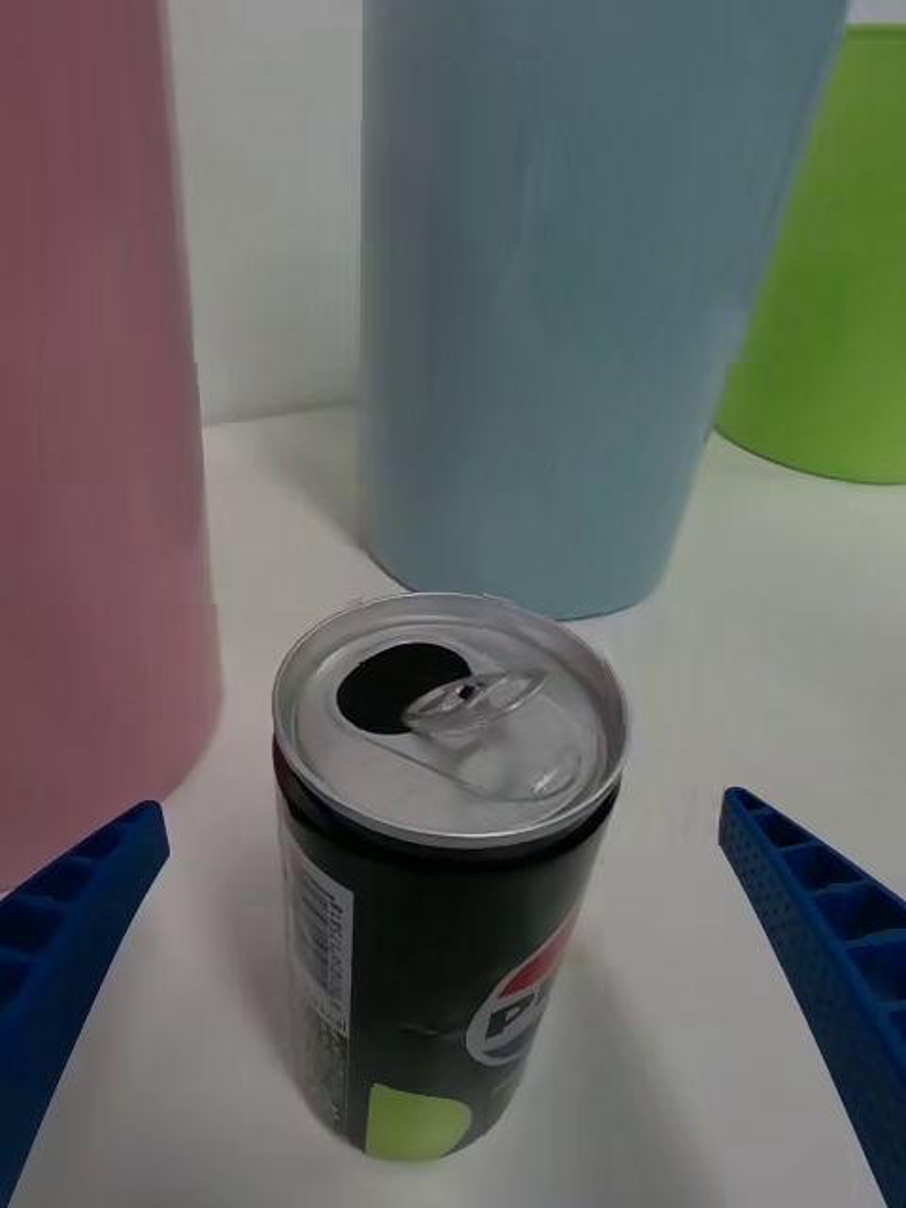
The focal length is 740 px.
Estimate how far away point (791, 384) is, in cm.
45.4
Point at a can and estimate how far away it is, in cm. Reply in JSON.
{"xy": [444, 812], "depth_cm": 9.5}
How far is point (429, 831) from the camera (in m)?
0.092
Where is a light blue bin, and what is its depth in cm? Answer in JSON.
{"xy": [561, 267], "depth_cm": 23.0}
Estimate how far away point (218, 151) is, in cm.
37.1
